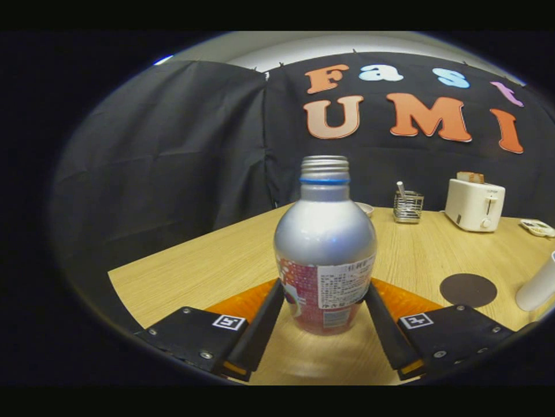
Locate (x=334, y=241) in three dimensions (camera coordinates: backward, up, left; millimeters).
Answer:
(-98, -20, -30)

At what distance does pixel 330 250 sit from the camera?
0.097 metres

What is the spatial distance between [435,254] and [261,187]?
893 mm

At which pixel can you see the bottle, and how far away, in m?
(324, 249), 0.098 m

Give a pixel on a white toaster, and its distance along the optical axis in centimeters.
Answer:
[474,204], 27.8 centimeters

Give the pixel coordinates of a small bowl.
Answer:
[366, 208]

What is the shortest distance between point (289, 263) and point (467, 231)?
1.719 feet

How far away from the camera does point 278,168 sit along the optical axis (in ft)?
3.351

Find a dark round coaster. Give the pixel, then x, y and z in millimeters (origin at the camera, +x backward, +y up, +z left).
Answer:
(468, 290), at (-130, -129, -249)

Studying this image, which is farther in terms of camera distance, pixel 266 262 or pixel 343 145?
pixel 343 145

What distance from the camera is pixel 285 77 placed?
0.843 metres

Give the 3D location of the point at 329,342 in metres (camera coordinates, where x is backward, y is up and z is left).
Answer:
(-0.131, -0.145, -0.040)

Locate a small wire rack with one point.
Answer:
[409, 207]

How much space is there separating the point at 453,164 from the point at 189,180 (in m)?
1.143

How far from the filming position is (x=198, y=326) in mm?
69

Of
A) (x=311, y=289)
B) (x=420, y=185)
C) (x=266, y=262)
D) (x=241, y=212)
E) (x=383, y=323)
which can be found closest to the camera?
(x=383, y=323)

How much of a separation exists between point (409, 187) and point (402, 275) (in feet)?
1.950

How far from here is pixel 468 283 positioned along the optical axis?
143 millimetres

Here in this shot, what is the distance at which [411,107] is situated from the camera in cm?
53.2

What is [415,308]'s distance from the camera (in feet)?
0.242

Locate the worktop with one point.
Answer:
[221,261]

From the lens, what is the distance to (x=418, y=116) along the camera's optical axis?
528 millimetres

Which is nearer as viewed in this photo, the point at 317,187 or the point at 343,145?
the point at 317,187
